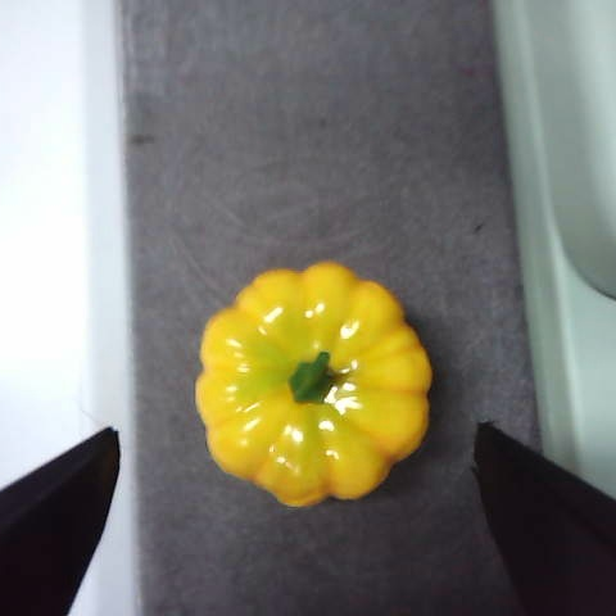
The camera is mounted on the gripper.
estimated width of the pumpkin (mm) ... 74
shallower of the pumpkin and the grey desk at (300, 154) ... pumpkin
